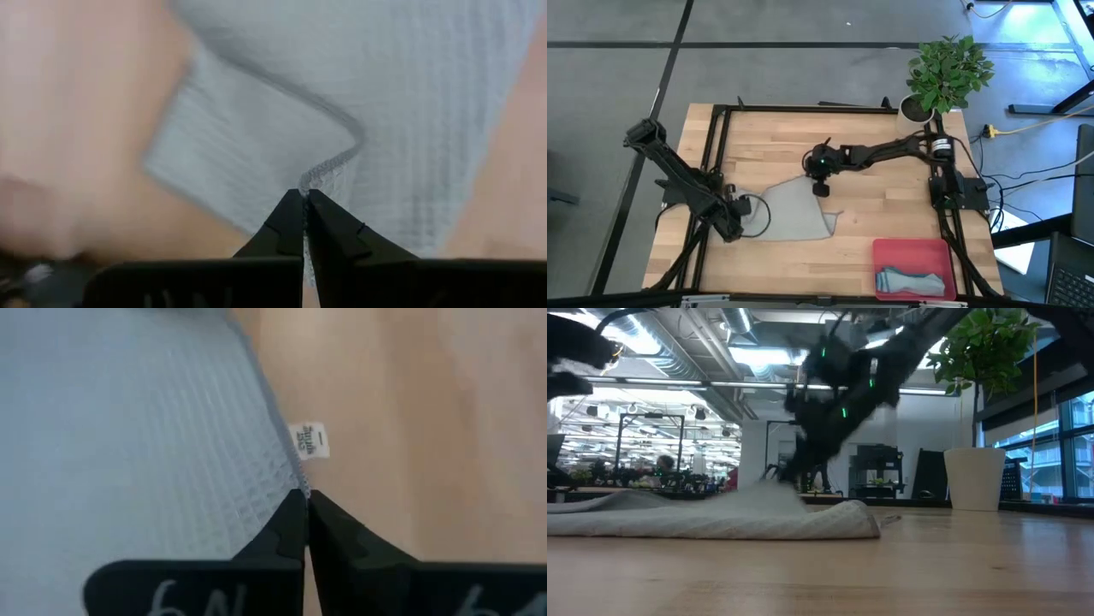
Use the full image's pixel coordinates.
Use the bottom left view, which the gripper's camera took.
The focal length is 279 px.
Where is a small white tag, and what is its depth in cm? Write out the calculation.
Position in the image: (309, 441)
Opposite edges: (293, 443), (327, 438)
Span in pixels = sqrt((327 - 293)**2 + (443 - 438)**2) = 34 px
Physical span ~ 2.1 cm
Distance = focal length * physical span / span in pixels = 279 * 2.1 / 34 = 17.2 cm
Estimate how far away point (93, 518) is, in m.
0.163
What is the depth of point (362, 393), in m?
0.186
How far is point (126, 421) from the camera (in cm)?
18.4
